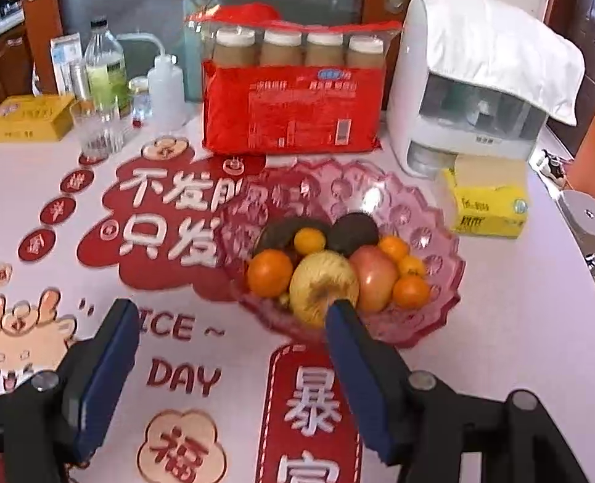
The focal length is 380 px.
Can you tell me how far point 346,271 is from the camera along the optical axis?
0.335 metres

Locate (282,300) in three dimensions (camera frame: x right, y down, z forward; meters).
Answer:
(-0.013, 0.056, 0.357)

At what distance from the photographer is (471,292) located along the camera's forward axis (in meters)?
0.445

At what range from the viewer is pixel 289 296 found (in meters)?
0.356

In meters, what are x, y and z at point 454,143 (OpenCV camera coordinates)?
(0.234, -0.137, 0.508)

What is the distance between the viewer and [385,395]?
8.0 cm

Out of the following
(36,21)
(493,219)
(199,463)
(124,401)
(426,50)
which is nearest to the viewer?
(199,463)

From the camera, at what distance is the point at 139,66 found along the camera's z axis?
59.6cm

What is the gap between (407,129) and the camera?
529 millimetres

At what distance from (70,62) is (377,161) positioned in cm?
58.3

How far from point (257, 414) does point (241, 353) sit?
0.065m

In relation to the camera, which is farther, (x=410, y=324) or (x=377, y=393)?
(x=410, y=324)

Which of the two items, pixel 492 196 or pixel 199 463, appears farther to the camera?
pixel 492 196

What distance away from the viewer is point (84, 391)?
68mm

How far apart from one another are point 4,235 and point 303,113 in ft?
1.536

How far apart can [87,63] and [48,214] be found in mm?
290

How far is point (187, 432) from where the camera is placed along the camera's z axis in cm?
29.9

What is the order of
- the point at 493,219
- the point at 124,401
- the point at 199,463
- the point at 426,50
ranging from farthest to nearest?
the point at 493,219
the point at 426,50
the point at 124,401
the point at 199,463

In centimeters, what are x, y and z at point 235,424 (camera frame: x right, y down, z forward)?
(-5.0, 16.8, 31.3)

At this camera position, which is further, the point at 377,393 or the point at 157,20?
the point at 157,20

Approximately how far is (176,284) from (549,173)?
7.797 ft

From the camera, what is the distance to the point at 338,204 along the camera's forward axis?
482 millimetres

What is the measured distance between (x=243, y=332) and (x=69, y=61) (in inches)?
24.33
